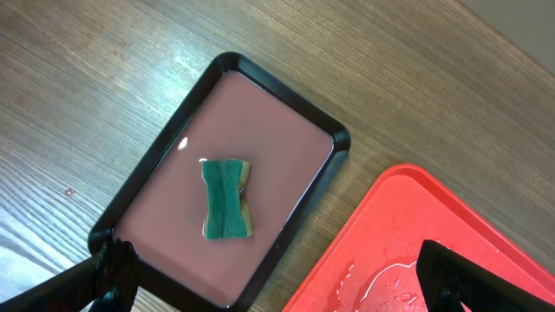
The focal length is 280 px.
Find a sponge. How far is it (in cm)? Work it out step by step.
Location: (226, 198)
Endpoints: (224, 159), (228, 238)
Span in pixels = √((228 − 224)² + (238 − 159)²) = 79 px
Real span ≈ 9.3 cm
Distance = focal length × real span / span in pixels = 280 × 9.3 / 79 = 33.0 cm
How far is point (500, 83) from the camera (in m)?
0.405
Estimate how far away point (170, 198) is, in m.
0.337
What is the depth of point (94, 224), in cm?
32.6
